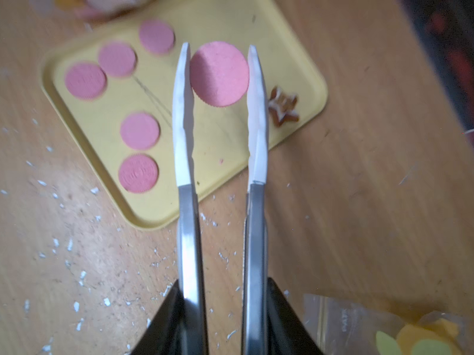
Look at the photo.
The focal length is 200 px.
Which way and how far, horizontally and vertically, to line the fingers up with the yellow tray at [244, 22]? right by 1.3 inches, up by 5.6 inches
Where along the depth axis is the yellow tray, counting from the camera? 11.1 inches
